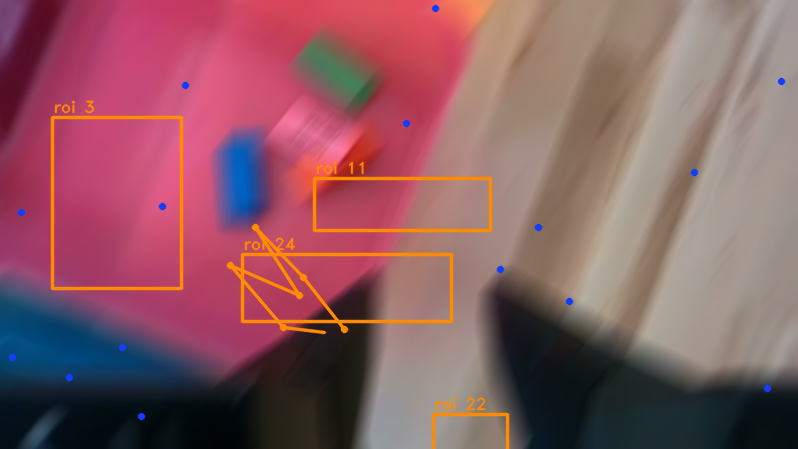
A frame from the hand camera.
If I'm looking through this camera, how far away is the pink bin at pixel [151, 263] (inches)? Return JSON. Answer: {"estimate_in": 9.6}
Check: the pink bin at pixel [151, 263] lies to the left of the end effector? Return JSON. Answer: {"estimate": true}
